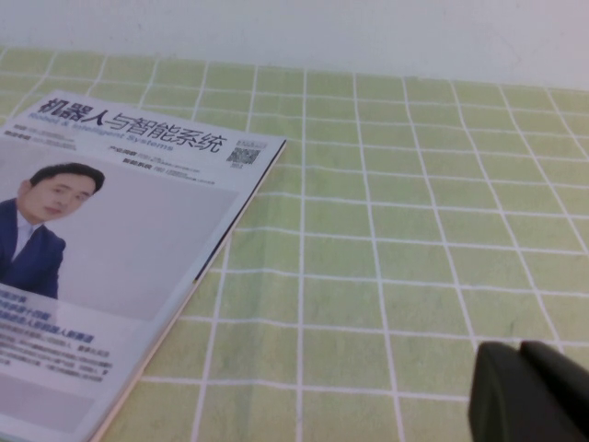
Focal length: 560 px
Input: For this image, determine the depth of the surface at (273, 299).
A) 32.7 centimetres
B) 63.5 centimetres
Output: A)
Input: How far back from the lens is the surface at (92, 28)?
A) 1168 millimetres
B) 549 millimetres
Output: B)
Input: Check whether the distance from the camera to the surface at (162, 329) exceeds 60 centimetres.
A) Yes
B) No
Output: B)
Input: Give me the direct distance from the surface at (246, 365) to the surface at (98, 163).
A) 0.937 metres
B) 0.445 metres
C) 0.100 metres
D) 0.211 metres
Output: D)
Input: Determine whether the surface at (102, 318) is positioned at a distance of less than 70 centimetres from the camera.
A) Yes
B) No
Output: A)
